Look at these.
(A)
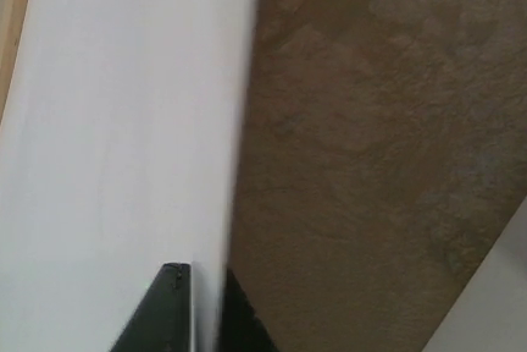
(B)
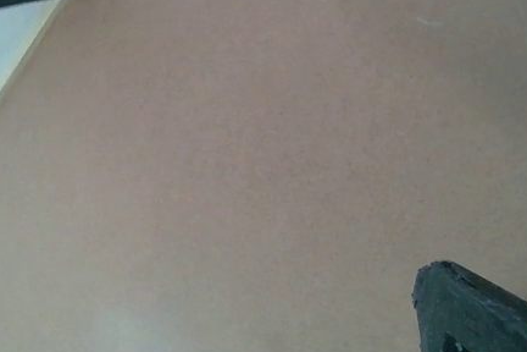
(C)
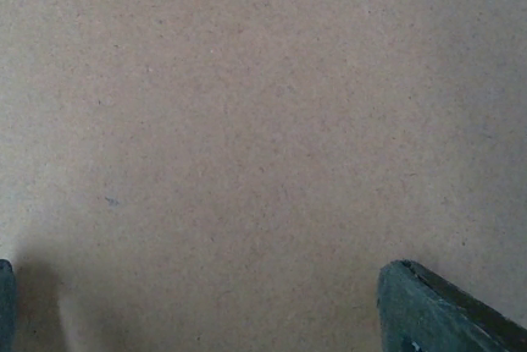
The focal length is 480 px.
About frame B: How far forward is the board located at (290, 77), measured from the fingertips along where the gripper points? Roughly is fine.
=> 15 cm
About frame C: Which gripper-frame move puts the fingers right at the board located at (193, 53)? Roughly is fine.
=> 0 cm to the left; 4 cm up; 3 cm forward
